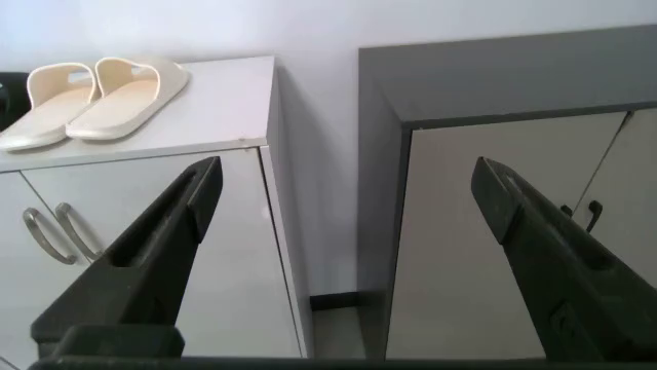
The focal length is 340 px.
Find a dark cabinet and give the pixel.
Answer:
(493, 83)

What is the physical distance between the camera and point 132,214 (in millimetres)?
406
